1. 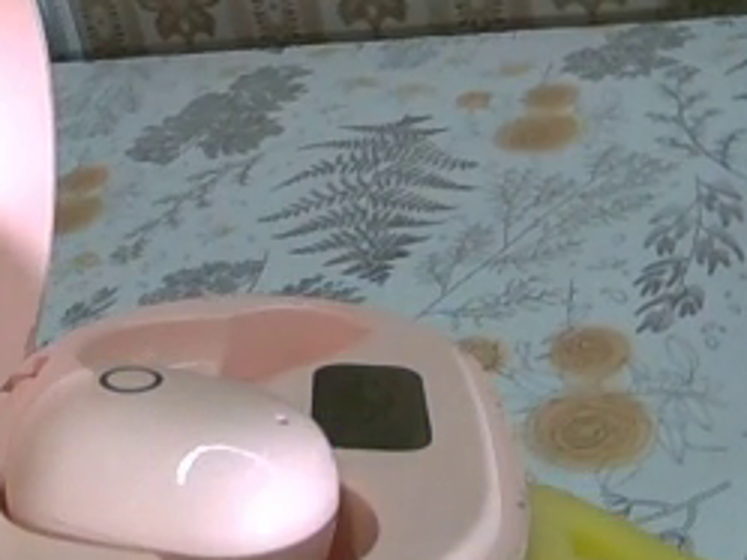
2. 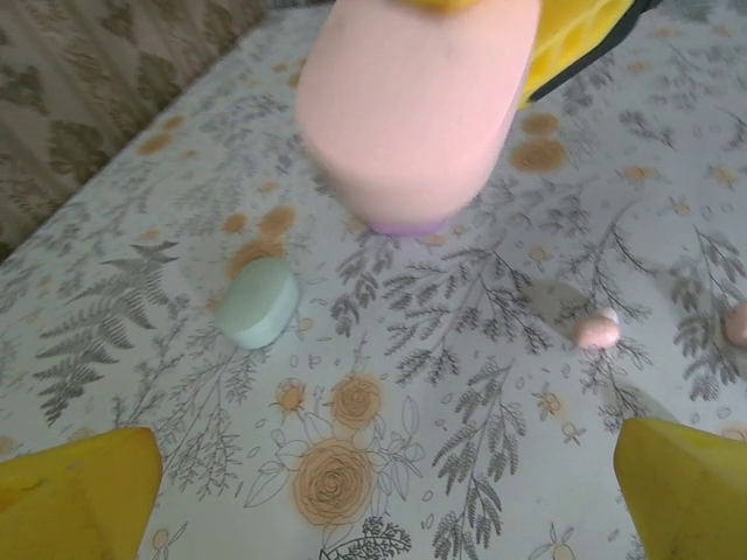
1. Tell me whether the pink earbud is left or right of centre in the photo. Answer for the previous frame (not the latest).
left
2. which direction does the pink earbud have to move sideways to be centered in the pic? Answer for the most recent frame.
left
